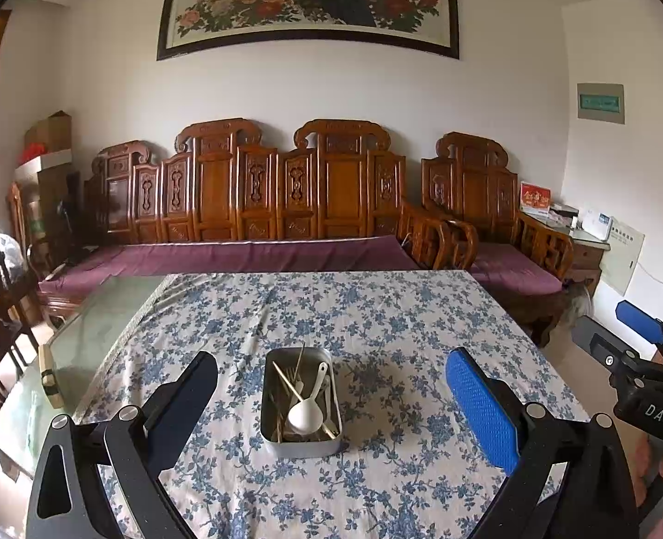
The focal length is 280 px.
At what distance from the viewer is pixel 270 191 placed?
1.469m

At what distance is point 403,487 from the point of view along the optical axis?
320mm

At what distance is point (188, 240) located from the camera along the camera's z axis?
149.1cm

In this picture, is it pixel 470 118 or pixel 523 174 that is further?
pixel 523 174

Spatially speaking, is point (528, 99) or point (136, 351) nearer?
point (136, 351)

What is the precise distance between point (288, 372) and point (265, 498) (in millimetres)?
261

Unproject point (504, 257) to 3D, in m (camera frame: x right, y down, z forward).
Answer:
(0.927, -0.064, 1.321)

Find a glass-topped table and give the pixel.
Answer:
(102, 318)

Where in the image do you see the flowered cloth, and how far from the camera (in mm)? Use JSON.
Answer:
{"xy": [379, 328], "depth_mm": 675}

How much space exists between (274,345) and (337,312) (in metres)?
0.198

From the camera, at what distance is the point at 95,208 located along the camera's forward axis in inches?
54.86

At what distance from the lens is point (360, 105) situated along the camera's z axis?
1.388m

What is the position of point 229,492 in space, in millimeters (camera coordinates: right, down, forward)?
(-150, 324, 299)

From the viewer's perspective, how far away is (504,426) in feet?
0.214

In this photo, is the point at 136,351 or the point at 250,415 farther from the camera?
the point at 136,351

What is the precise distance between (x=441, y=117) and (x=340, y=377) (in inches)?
61.32

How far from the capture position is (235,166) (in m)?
1.421

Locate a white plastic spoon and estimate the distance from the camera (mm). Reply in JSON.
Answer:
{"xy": [306, 413], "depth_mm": 401}

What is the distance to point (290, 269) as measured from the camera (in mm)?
1179

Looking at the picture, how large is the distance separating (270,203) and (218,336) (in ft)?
3.275

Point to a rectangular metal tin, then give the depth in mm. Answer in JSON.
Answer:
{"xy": [271, 425], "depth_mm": 413}
